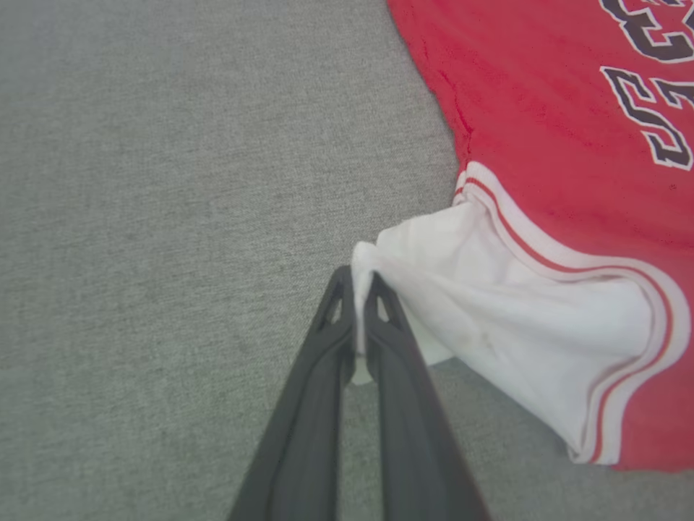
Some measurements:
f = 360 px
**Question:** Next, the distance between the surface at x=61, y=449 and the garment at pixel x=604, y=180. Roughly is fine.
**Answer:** 25cm

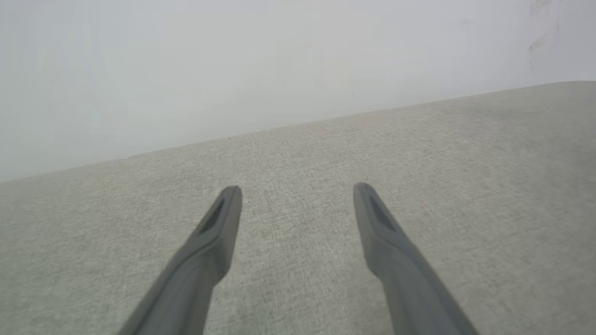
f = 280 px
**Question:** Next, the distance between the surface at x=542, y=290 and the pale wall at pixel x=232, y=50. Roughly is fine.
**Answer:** 45cm

